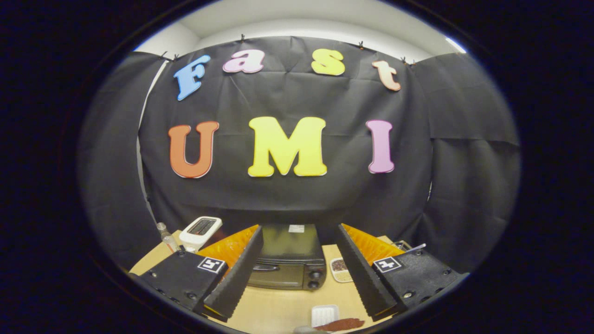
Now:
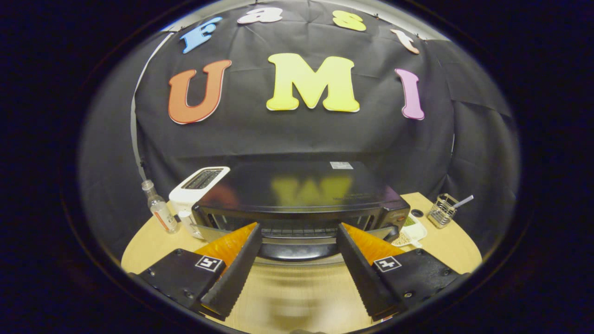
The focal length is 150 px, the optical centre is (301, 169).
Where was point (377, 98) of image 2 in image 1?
[345, 158]
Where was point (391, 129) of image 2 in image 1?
[358, 186]
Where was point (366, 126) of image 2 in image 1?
[333, 186]
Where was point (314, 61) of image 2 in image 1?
[288, 125]
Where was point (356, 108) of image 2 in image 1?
[324, 172]
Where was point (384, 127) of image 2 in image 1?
[350, 185]
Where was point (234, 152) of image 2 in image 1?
[224, 206]
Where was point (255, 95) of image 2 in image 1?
[239, 161]
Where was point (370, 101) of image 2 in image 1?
[337, 163]
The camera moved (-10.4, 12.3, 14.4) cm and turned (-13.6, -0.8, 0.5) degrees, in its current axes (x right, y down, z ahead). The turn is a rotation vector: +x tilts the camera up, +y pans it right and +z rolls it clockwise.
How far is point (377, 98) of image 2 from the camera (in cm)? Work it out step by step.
Same point in image 1: (345, 158)
Lens distortion: too large to triangulate
Depth ≈ 49.0 cm
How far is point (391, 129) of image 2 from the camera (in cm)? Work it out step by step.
Same point in image 1: (358, 186)
Lens distortion: too large to triangulate
Depth ≈ 53.4 cm
